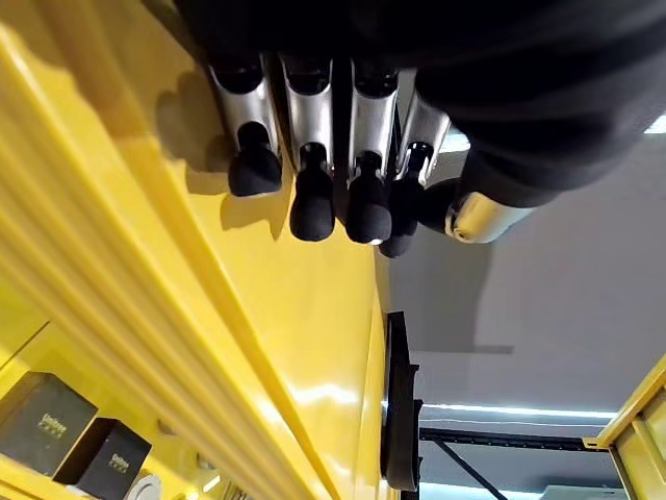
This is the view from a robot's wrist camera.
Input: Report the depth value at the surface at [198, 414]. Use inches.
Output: 3.5in
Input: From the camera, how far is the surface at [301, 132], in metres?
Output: 0.100m
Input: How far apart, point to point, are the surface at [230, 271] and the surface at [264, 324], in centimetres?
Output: 2.1cm
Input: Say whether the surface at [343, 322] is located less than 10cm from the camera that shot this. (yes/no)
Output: No
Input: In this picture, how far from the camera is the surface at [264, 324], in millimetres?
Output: 96mm
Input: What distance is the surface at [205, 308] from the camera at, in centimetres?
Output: 7.6cm
